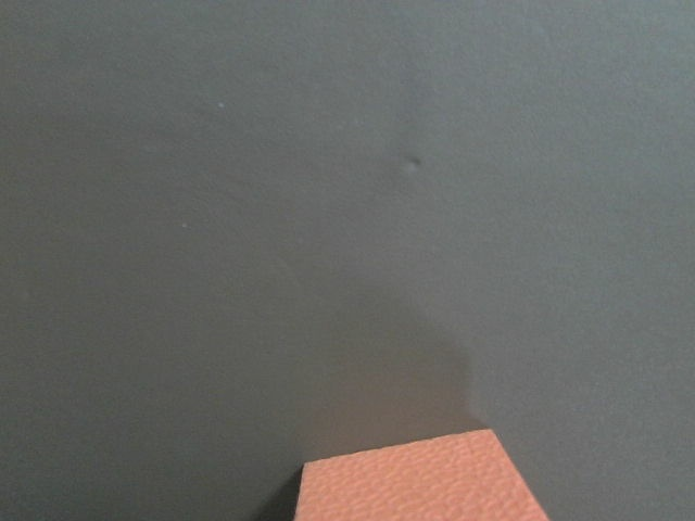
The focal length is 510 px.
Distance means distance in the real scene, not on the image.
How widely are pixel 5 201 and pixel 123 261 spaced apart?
0.04 metres

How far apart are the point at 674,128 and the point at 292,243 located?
0.392 feet

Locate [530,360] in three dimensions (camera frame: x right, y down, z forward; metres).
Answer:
(0.057, 0.030, 0.157)

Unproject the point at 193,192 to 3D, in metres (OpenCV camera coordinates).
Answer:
(-0.046, -0.021, 0.152)

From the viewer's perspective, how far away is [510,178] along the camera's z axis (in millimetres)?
152

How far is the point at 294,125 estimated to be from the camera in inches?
5.90

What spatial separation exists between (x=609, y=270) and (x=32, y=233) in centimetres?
17.6

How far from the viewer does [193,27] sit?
5.78 inches

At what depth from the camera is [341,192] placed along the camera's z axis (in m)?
0.15

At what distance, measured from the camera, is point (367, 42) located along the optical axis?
148mm

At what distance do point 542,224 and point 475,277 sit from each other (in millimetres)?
26

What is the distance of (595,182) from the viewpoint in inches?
5.98

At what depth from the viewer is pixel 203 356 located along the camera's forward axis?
0.514 feet

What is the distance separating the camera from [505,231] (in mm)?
153

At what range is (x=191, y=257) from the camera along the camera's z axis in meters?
0.15

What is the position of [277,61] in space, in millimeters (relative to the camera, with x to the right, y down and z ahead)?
(-21, -59, 148)

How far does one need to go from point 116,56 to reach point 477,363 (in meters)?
0.14
